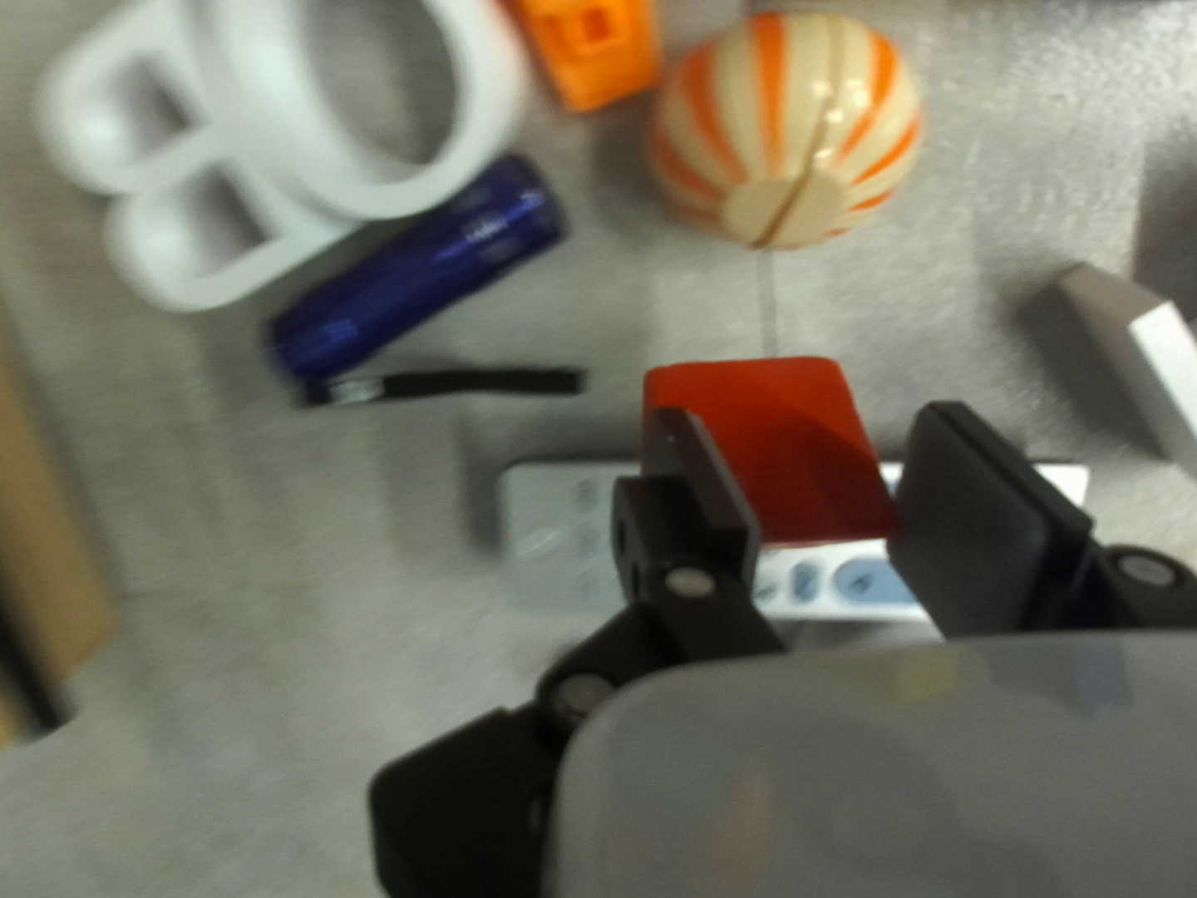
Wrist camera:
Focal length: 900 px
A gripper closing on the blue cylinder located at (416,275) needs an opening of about 2.1 centimeters.
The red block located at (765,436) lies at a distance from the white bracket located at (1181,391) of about 9.2 centimeters.
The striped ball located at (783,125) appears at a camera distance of 16.4 centimeters.
